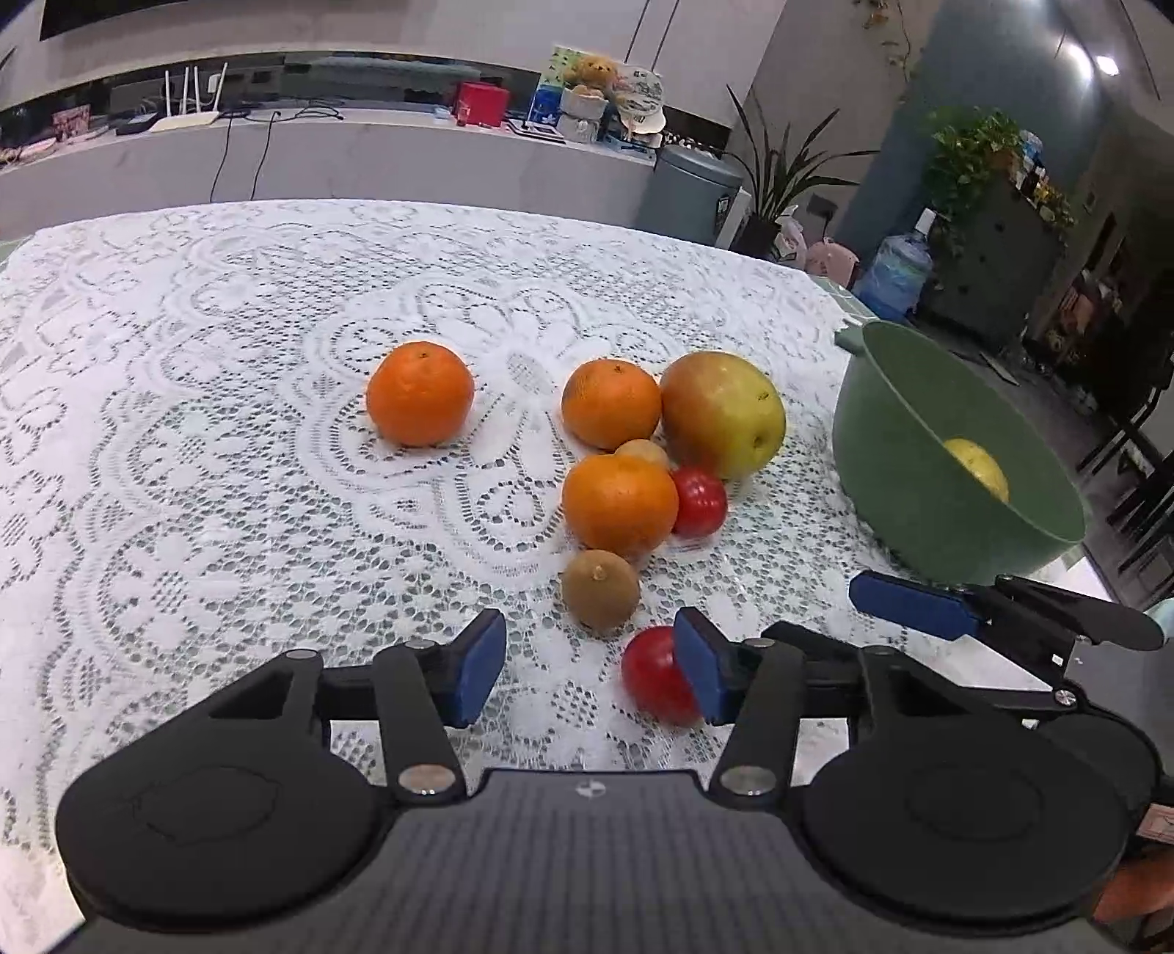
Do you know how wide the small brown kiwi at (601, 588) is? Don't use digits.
three centimetres

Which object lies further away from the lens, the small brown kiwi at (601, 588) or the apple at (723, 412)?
the apple

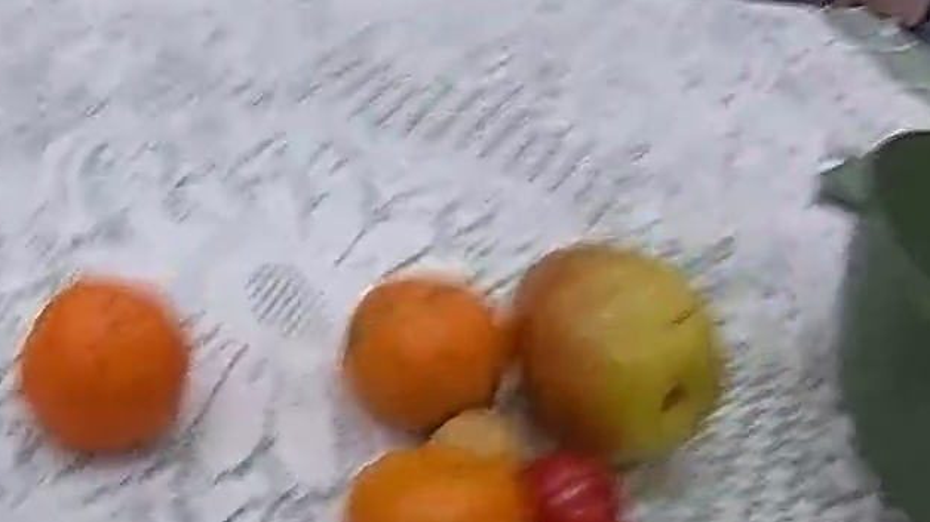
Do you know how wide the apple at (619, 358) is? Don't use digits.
six centimetres

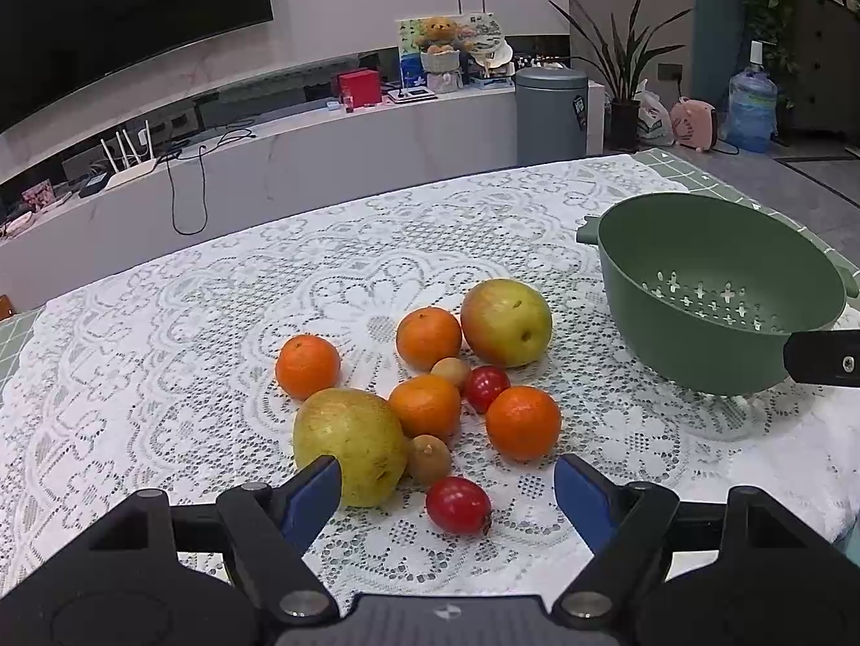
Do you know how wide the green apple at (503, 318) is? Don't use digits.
six centimetres

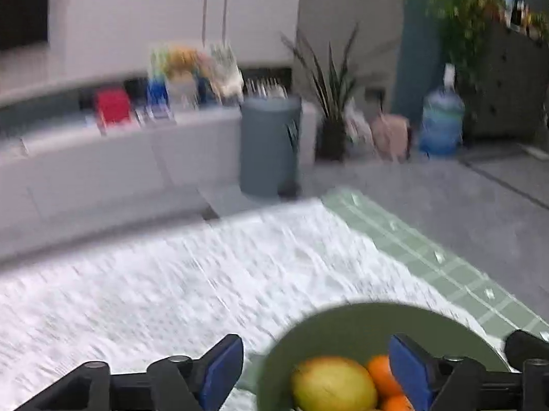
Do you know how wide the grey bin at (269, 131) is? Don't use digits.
twenty-four centimetres

